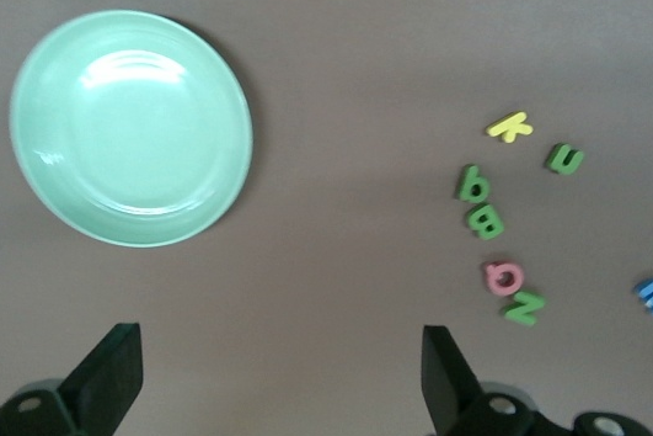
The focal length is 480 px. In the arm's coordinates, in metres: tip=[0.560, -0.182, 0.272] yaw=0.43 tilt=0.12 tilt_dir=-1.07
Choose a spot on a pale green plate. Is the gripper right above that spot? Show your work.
Pale green plate: at (130, 128)
Where the gripper would land: (297, 177)
Gap right in the image ≈ -0.144 m
Gap up in the image ≈ 0.047 m
Image right, in the arm's axes = (cos(yaw), sin(yaw)) = (cos(0.43), sin(0.43)) = (0.909, 0.417)
Image up, in the arm's axes = (-sin(yaw), cos(yaw)) = (-0.417, 0.909)
Move = gap right · image right + gap up · image up = -0.144 · (0.909, 0.417) + 0.047 · (-0.417, 0.909) = (-0.150, -0.017) m
New position = tip + move = (0.560, -0.182) + (-0.150, -0.017) = (0.410, -0.199) m
Length of the move = √((-0.150)² + (-0.017)²) = 0.151 m
Lined up (within 0.02 m)? 0.151 ≥ 0.02, so no
